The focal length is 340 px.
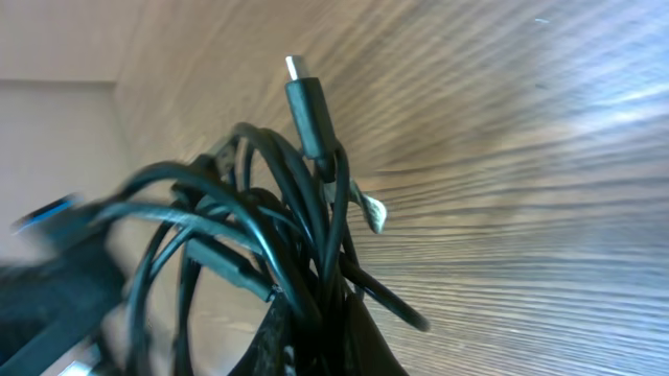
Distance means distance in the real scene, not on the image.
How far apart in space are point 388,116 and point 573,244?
0.134 metres

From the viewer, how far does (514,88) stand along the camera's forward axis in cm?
17.7

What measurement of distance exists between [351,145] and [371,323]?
8.14 inches

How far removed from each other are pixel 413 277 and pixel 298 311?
0.192 meters

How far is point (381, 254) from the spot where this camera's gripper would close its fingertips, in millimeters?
183

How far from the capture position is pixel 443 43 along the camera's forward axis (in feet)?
0.659

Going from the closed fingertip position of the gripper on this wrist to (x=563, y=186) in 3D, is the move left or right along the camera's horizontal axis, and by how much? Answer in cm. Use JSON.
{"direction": "right", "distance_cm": 11.8}

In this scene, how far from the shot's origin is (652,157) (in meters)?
0.144

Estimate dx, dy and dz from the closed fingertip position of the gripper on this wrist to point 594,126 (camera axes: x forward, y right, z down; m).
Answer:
(0.061, 0.123, -0.063)

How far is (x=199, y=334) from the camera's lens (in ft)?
2.260

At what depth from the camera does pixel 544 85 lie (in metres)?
0.168

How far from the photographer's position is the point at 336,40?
262mm

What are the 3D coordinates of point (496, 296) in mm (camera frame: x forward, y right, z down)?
(208, 101, 68)

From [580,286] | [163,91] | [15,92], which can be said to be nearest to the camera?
[580,286]

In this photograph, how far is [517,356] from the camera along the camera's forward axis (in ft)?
0.672

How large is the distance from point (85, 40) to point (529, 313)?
791 millimetres

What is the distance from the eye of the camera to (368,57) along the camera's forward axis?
243 millimetres

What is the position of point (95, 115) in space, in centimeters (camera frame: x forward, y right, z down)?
(82.0, -57.5, -17.3)

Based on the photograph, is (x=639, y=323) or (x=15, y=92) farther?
(x=15, y=92)

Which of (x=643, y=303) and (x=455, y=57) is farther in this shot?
(x=455, y=57)

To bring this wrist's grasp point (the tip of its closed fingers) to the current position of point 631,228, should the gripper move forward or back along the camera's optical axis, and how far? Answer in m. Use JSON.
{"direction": "forward", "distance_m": 0.059}

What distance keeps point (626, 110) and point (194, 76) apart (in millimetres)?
461

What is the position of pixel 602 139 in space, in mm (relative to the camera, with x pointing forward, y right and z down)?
(155, 125, -22)

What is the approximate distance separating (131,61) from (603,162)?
0.776m

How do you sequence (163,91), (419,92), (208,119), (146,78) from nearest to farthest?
(419,92)
(208,119)
(163,91)
(146,78)

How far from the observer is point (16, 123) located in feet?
2.364

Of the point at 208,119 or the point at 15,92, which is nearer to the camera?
the point at 208,119
